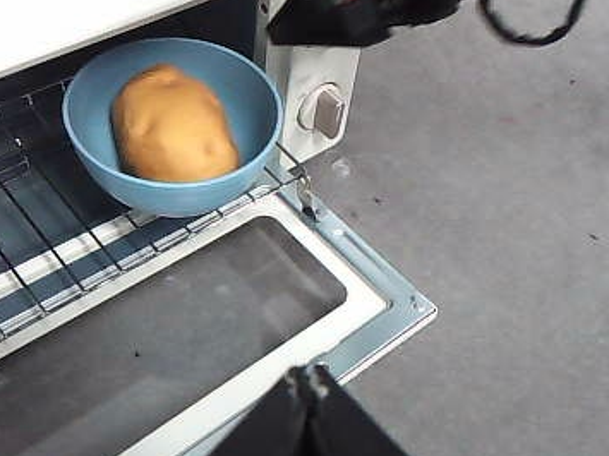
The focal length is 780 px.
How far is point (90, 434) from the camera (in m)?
0.45
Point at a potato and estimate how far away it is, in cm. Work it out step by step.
Location: (175, 126)
Opposite edges: (116, 138), (224, 111)
Apparent span = √((224 − 116)² + (138 − 111)²) = 111 px
True span ≈ 6.5 cm
Depth = focal length × true span / apparent span = 780 × 6.5 / 111 = 45.7 cm
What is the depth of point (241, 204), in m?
0.56
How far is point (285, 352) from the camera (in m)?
0.49
